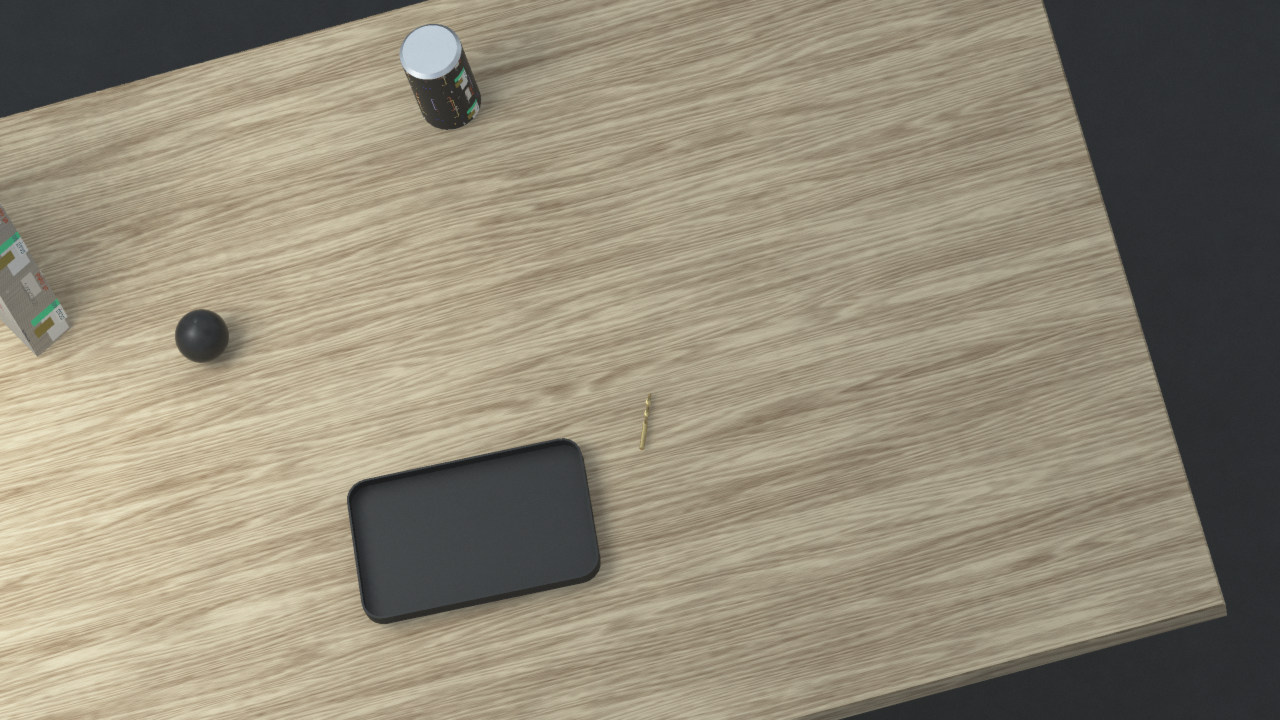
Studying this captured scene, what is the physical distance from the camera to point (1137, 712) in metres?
5.616

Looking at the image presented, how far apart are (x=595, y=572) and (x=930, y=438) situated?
14.44 inches

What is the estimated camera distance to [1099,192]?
516.7cm

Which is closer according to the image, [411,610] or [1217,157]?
[411,610]

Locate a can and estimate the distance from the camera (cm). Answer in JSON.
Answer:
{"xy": [440, 76], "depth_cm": 521.0}

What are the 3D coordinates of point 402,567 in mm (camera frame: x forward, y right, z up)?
(5103, -243, -212)

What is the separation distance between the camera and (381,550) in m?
5.115

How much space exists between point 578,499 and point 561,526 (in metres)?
0.034

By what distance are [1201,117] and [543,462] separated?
46.14 inches

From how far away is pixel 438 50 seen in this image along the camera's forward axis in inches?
205.49

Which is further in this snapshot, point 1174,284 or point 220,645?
point 1174,284

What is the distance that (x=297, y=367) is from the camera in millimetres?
5224

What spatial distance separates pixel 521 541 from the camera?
509.5cm

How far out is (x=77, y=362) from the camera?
5267 mm

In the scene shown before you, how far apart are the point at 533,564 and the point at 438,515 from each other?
0.117 meters

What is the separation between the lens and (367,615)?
508.2cm

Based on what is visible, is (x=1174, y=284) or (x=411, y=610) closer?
(x=411, y=610)

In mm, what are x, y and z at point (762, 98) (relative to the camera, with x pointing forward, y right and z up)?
(5275, 129, 276)
